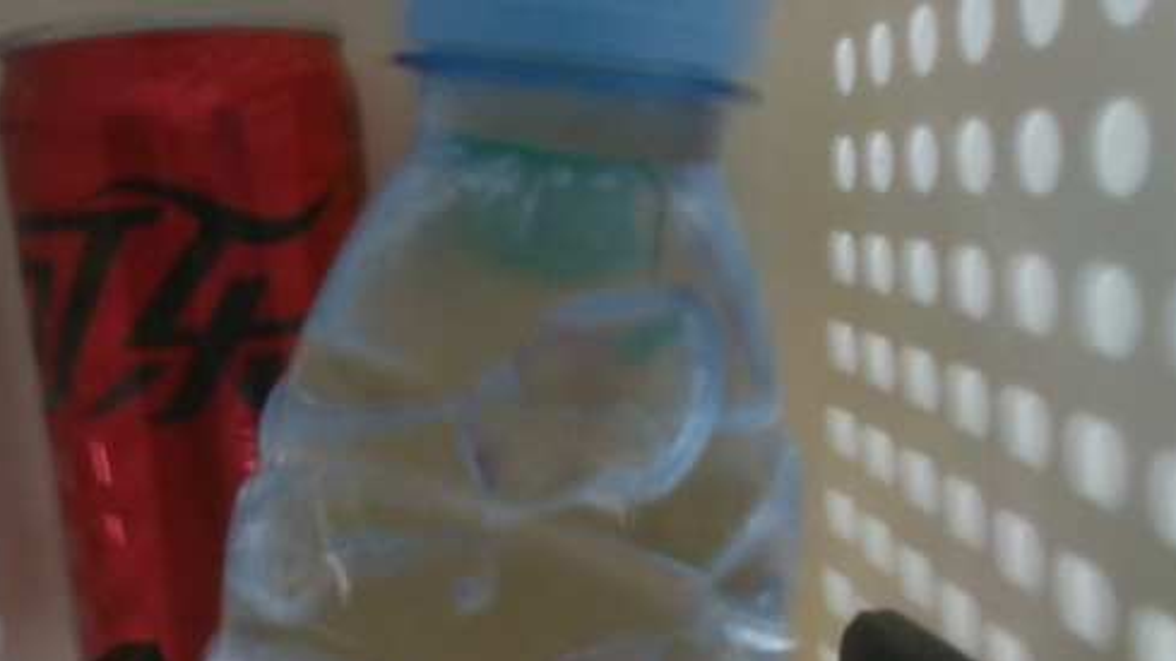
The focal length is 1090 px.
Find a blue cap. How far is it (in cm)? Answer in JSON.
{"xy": [713, 46], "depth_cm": 21.0}
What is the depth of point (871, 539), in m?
0.23
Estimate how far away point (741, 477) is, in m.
0.22
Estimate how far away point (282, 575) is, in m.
0.20
